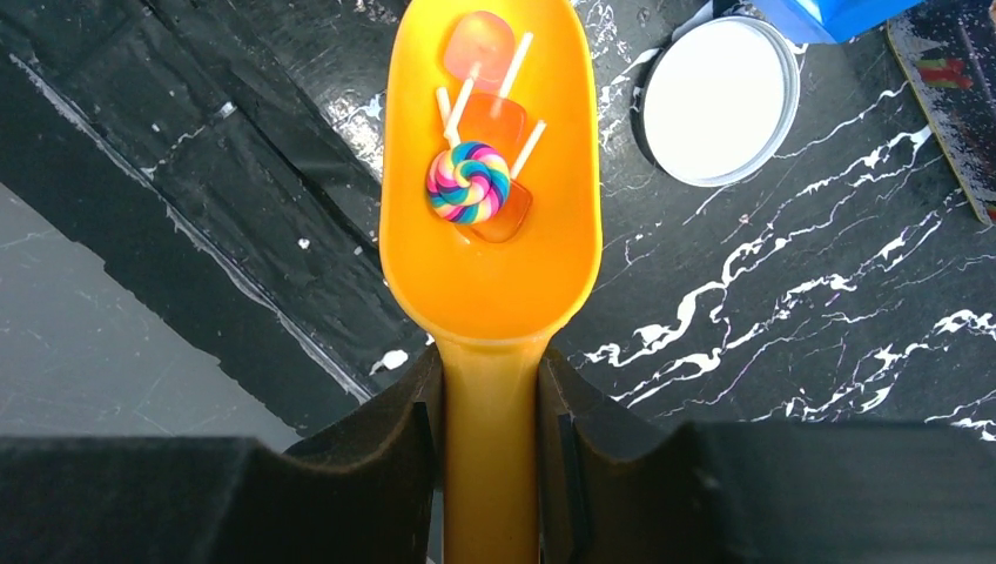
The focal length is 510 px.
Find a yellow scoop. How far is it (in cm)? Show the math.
Pixel: (489, 294)
Edges: (388, 282), (592, 282)
Size in pixels = 592 - 388 = 204 px
Real size ≈ 5.3 cm
Distance = focal length × real size / size in pixels = 510 × 5.3 / 204 = 13.2 cm
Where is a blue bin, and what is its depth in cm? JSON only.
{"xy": [814, 24], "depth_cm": 21.4}
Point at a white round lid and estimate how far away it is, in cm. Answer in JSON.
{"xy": [720, 94], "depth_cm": 27.1}
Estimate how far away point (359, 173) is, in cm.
27.6
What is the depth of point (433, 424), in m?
0.11
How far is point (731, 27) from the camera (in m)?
0.26
